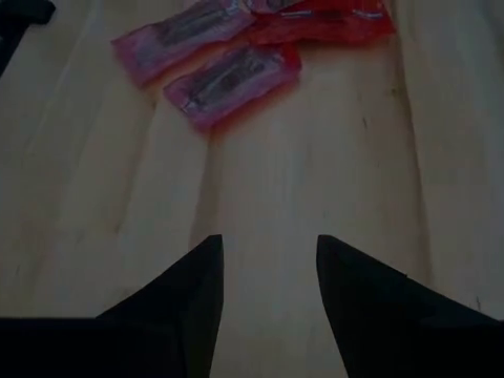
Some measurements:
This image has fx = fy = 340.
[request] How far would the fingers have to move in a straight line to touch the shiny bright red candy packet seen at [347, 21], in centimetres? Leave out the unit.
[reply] 23.4
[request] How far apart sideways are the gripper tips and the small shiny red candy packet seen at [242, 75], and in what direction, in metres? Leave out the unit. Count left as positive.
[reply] 0.010
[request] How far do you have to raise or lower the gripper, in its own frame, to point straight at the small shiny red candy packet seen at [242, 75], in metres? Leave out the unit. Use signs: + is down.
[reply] -0.048
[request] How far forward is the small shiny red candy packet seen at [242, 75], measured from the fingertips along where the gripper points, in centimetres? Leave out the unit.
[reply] 17.4
